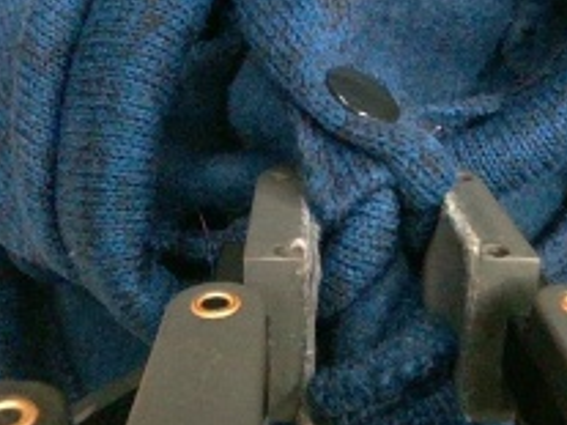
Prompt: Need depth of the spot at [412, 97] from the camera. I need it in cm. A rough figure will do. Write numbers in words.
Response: ten centimetres

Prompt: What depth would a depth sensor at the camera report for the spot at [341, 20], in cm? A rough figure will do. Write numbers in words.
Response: nine centimetres

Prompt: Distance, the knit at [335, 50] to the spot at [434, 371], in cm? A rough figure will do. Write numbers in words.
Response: five centimetres

